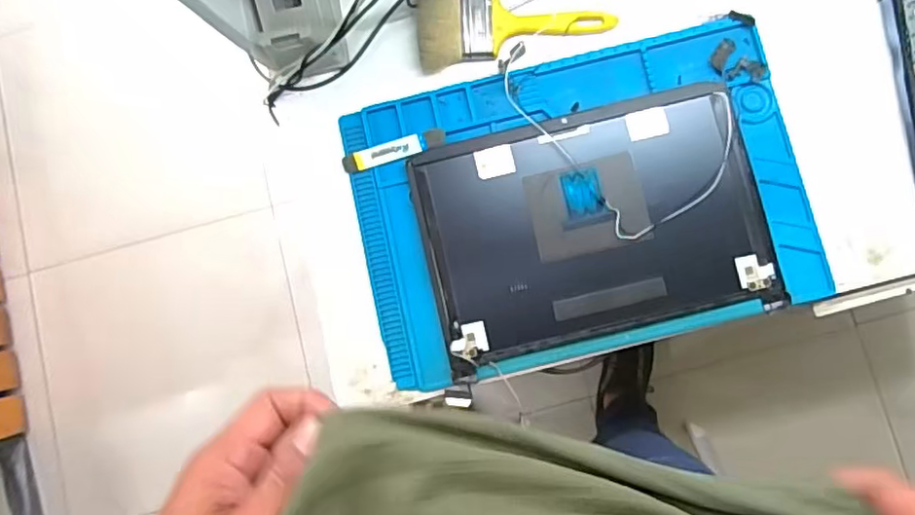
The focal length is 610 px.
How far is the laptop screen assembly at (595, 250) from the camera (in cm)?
66.0
